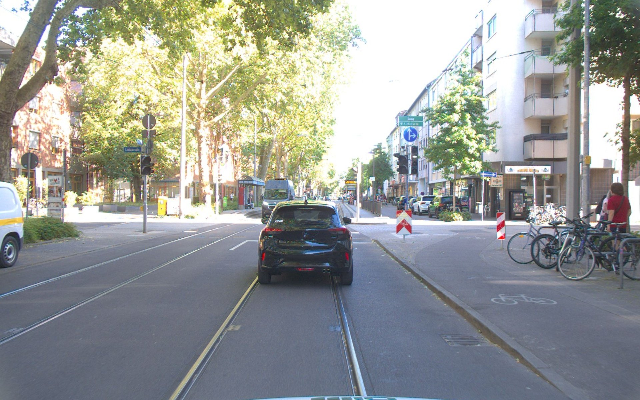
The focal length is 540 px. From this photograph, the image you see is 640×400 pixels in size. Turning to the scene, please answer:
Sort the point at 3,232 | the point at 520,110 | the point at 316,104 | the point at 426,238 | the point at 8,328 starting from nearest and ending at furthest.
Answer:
1. the point at 8,328
2. the point at 3,232
3. the point at 426,238
4. the point at 520,110
5. the point at 316,104

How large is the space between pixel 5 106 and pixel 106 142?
38.4m

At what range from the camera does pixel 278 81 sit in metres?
35.6

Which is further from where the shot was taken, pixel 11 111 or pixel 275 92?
pixel 275 92

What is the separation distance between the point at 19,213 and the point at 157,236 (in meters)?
9.16

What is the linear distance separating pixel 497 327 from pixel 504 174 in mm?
33769

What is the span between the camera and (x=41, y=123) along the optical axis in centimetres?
4739

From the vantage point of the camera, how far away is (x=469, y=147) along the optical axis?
118 feet

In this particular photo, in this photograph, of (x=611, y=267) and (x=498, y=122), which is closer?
(x=611, y=267)

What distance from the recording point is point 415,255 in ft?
45.3

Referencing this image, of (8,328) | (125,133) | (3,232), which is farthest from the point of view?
(125,133)

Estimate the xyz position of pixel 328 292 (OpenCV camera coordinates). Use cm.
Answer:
(5, 150, 883)

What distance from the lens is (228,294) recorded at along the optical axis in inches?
338

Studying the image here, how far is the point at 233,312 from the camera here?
24.0 feet

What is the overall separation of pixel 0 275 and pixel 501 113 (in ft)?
114

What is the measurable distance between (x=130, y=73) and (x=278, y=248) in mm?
25762

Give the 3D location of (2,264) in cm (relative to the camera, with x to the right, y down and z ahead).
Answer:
(-681, 137, 1136)

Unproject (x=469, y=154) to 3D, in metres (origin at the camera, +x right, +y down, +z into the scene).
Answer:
(9.50, -2.65, 35.55)

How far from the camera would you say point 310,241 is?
356 inches

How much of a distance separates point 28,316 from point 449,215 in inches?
1225

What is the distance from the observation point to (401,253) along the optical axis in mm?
14307

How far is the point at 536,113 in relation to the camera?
3596 centimetres

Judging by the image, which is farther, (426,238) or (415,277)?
(426,238)
